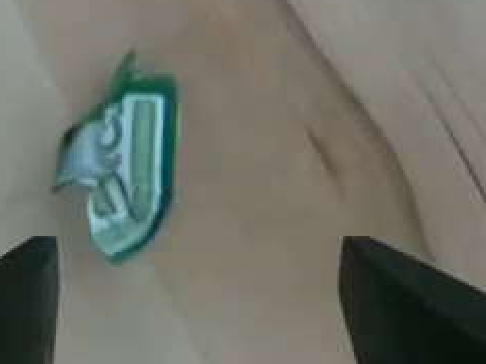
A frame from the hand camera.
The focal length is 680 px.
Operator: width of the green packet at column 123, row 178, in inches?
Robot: 1.0 in.
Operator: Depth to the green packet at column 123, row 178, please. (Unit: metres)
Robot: 0.141 m.
